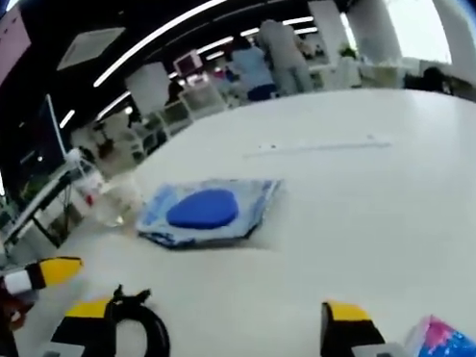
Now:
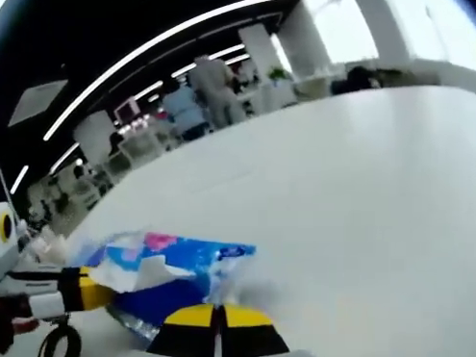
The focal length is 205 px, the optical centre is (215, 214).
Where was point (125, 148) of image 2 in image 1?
[185, 98]
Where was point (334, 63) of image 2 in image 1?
[405, 56]
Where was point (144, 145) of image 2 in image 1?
[205, 99]
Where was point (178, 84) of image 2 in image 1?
[248, 42]
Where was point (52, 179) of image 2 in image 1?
[98, 125]
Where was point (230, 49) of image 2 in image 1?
[298, 19]
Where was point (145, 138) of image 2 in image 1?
[206, 92]
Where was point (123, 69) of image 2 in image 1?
[184, 24]
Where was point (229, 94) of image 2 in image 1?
[299, 62]
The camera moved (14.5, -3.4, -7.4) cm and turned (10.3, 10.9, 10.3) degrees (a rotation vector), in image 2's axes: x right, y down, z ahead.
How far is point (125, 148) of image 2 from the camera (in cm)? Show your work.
In image 1: (185, 98)
Lens distortion: too large to triangulate
Depth by eye ≈ 228.8 cm
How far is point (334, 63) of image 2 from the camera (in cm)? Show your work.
In image 1: (405, 56)
Lens distortion: too large to triangulate
Depth by eye ≈ 264.2 cm
